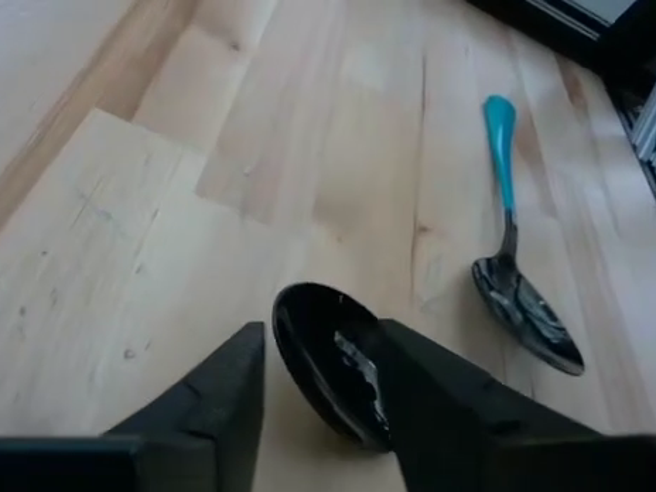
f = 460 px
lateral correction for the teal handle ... 113 mm to the right
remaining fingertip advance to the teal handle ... 165 mm
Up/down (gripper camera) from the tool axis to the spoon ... down
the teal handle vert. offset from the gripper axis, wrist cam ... 30 mm up
